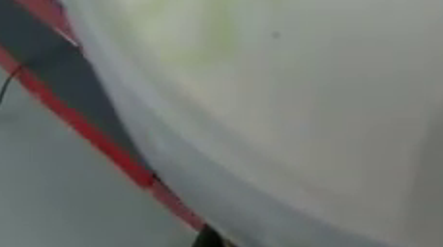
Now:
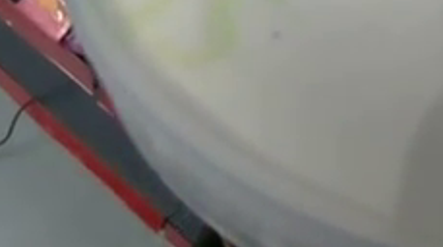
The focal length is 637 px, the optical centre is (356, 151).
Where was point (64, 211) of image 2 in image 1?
[54, 173]
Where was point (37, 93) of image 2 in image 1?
[26, 59]
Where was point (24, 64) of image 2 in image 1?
[11, 33]
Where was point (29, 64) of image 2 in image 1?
[17, 32]
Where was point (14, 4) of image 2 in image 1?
out of view
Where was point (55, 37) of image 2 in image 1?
out of view
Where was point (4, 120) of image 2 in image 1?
out of view
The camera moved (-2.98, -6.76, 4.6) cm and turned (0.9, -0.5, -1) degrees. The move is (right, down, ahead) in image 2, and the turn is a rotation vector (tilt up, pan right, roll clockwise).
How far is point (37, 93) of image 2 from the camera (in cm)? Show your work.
In image 1: (26, 59)
Lens distortion: small
Corrected for the turn = (26, 59) rotated by (-0.9, 0.5, 1) degrees = (35, 64)
Shift in y = 64 - 93 = -29 px
Pixels from centre = 64 - 151 = -87 px
Depth = (focal length · move down - pixels from centre · move ahead) / shift = (637 · (-6.76) - (-87) · 4.6) / (-29) = (-4306.12 - (-400.2)) / (-29) = -3905.92 / (-29) = 134.7 cm
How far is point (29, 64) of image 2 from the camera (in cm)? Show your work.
In image 1: (17, 32)
Lens distortion: small
Corrected for the turn = (17, 32) rotated by (-0.9, 0.5, 1) degrees = (27, 37)
Shift in y = 37 - 64 = -27 px
Pixels from centre = 37 - 151 = -114 px
Depth = (focal length · move down - pixels from centre · move ahead) / shift = (637 · (-6.76) - (-114) · 4.6) / (-27) = (-4306.12 - (-524.4)) / (-27) = -3781.72 / (-27) = 140.1 cm
